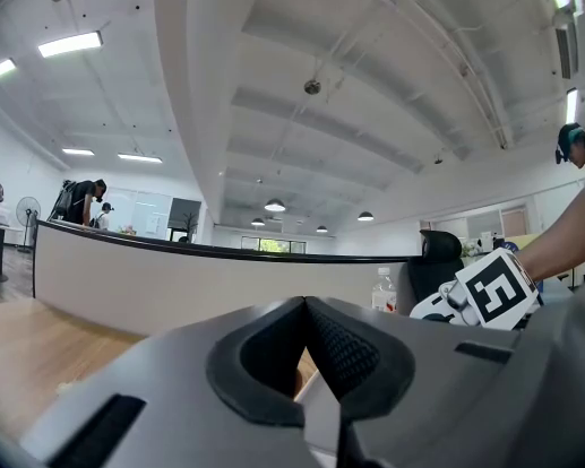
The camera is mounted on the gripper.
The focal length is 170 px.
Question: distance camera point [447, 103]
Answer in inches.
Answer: ~73.0 inches

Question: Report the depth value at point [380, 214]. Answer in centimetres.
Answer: ~558.5 centimetres

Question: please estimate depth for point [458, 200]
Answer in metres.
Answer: ~3.456 metres

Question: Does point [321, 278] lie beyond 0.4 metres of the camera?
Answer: yes

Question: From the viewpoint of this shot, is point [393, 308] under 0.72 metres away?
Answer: yes

